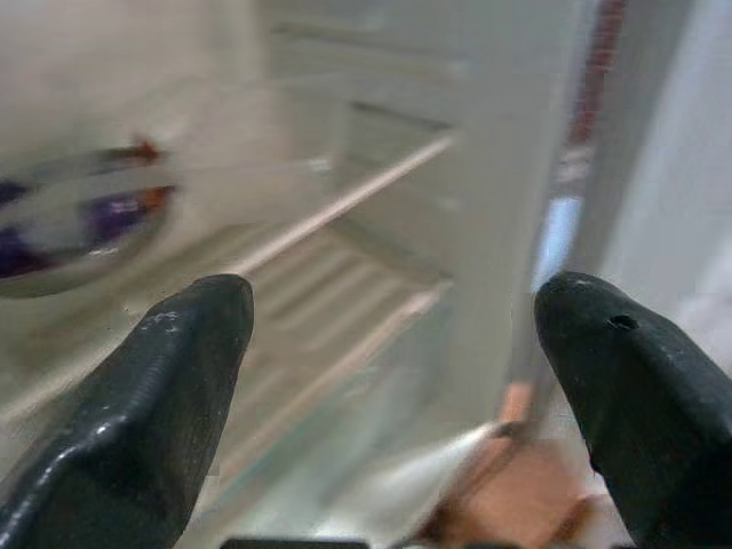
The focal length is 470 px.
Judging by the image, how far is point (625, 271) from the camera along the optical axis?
1.248ft

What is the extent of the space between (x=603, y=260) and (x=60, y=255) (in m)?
0.394

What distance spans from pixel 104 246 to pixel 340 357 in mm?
231

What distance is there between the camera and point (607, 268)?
393 millimetres

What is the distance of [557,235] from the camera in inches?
15.88

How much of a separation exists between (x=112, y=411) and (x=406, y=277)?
1.512 ft

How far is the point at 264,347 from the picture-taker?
44.9cm

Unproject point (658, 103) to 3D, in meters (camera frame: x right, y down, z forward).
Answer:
(0.188, -0.111, 0.300)

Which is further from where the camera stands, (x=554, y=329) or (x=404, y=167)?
(x=404, y=167)

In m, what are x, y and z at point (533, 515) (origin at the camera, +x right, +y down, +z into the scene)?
(0.210, 0.306, 0.591)

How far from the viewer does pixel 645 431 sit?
0.221ft

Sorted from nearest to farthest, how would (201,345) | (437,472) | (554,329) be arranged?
1. (201,345)
2. (554,329)
3. (437,472)

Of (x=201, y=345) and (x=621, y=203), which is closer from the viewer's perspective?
(x=201, y=345)

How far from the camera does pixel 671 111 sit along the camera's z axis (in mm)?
297

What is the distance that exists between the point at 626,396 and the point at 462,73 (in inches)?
13.76

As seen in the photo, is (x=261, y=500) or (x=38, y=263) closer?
(x=38, y=263)

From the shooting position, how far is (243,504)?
0.426m

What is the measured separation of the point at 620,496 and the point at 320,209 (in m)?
0.263

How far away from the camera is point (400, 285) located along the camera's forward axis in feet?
1.644

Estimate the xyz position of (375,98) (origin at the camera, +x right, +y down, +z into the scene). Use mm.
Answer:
(7, -166, 439)

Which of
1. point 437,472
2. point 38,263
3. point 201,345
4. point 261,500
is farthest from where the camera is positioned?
point 437,472

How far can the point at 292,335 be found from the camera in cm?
45.8

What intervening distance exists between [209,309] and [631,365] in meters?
0.068
